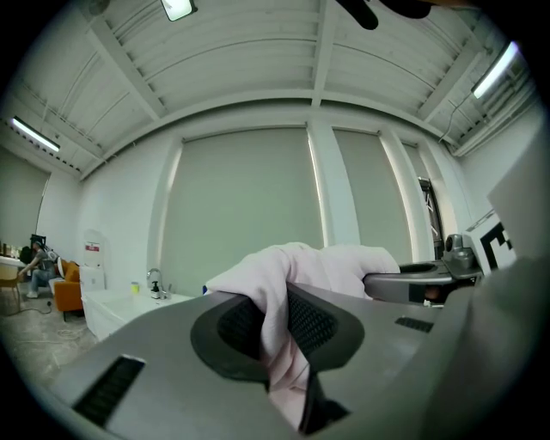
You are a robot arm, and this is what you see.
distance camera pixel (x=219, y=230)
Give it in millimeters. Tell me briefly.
Along the camera's viewing axis, pixel (x=219, y=230) is 1084 millimeters out.

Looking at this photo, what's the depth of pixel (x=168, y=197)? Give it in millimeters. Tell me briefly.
The photo places pixel (x=168, y=197) at a depth of 1192 millimeters.

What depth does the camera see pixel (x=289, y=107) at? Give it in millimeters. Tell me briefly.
The camera sees pixel (x=289, y=107) at a depth of 1170 millimeters.

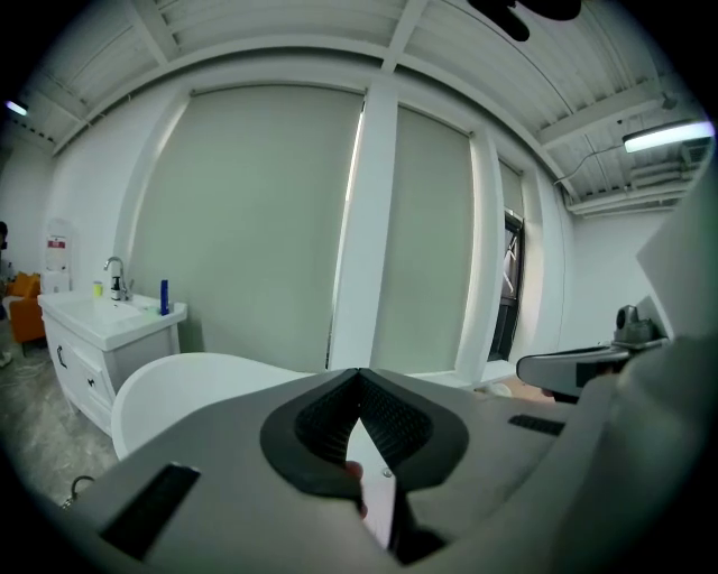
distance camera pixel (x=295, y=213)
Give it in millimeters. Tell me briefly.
Along the camera's viewing axis, pixel (x=295, y=213) is 895 millimeters out.

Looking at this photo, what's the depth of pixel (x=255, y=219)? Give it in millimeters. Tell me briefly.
The photo places pixel (x=255, y=219) at a depth of 850 millimeters.

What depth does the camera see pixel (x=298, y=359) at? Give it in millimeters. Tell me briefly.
The camera sees pixel (x=298, y=359) at a depth of 946 millimeters.

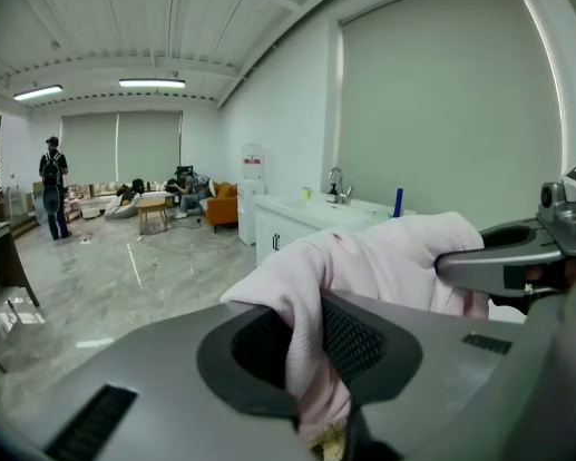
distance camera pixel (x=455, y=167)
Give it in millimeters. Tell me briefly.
Along the camera's viewing axis, pixel (x=455, y=167) is 646 millimeters out.

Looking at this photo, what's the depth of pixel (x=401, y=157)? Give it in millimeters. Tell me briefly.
The photo places pixel (x=401, y=157) at a depth of 904 millimeters.

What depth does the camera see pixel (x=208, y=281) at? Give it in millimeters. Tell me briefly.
The camera sees pixel (x=208, y=281) at a depth of 1551 millimeters.

